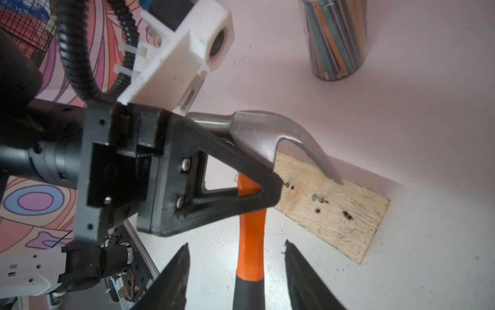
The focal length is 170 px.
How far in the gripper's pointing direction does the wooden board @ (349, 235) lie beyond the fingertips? 8.5 cm
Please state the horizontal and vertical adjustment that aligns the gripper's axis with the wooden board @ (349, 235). 13.2 cm right and 8.6 cm down
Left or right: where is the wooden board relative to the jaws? right
